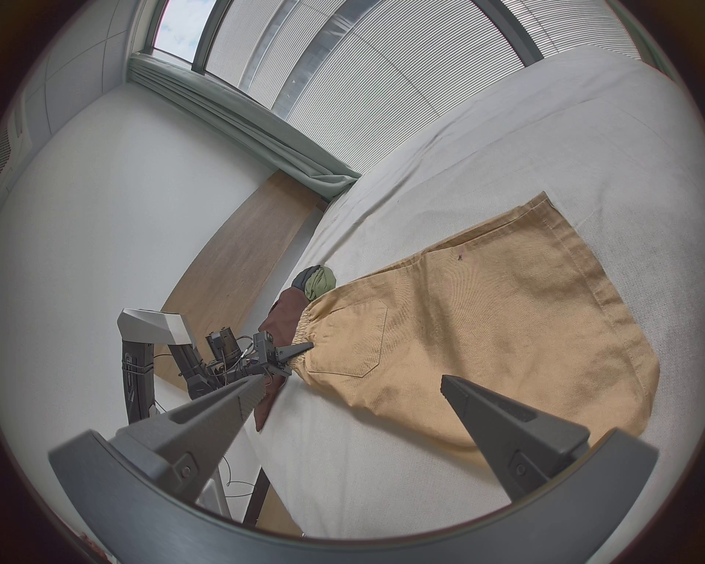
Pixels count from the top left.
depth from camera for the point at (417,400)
~15.5 centimetres
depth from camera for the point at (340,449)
~21.2 centimetres
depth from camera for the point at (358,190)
~96.1 centimetres
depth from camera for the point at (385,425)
~19.2 centimetres
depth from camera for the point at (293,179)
~126.6 centimetres
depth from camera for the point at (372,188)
~77.8 centimetres
